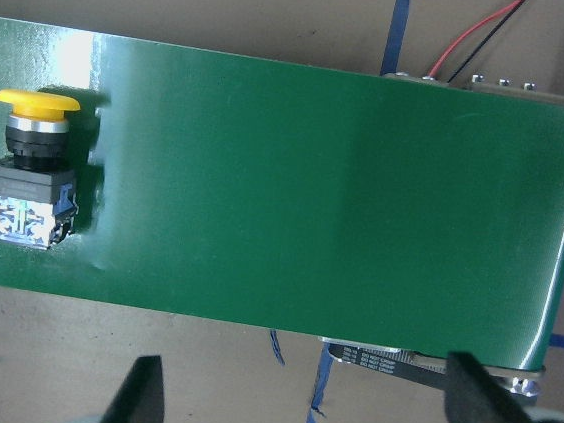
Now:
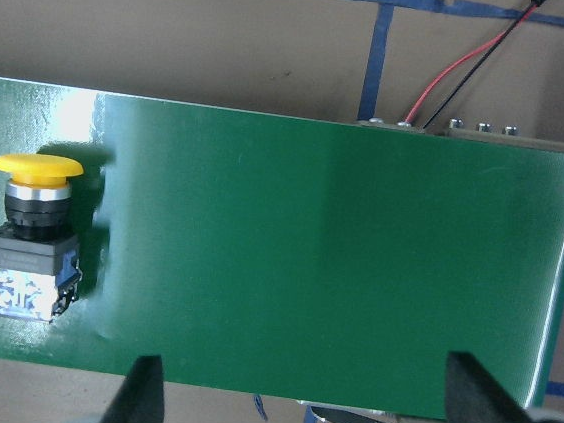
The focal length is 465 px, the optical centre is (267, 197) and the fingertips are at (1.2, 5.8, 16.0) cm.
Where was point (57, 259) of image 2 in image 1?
[55, 189]
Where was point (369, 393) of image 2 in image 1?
[381, 329]
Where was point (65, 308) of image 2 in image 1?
[62, 239]
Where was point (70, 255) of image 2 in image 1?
[67, 187]
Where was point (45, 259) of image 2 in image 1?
[43, 188]
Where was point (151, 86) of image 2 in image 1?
[172, 37]
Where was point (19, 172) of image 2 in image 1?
[19, 103]
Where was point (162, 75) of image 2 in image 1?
[182, 28]
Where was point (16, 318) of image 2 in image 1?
[16, 244]
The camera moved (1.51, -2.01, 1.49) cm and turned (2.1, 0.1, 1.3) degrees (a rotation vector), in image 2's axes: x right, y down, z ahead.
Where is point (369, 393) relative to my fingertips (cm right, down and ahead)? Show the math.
Same point in image 1: (381, 329)
Lens distortion: small
Without the rotation = (381, 329) rotated by (-2.1, -0.1, -1.3) degrees = (385, 345)
Disparity in y = 345 − 393 = -48 px
Pixels from centre = 345 − 197 = 148 px
Depth = (focal length × move down − pixels from centre × move ahead) / disparity = (465 × (-2.01) − 148 × 1.49) / (-48) = (-934.65 − 220.52) / (-48) = -1155.17 / (-48) = 24.1 cm
Right of the camera = (x − centre x) × depth / focal length = (369 − 267) × 24.1 / 465 = 5.3 cm
Down from the camera = (y − centre y) × depth / focal length = (393 − 197) × 24.1 / 465 = 10.2 cm
From the fingertips = (right, down, depth) − fingertips = (5.3, 10.2, 24.1) − (1.2, 5.8, 16.0) = (4.1, 4.4, 8.1) cm
If I closed now, would that point be between the fingertips? no
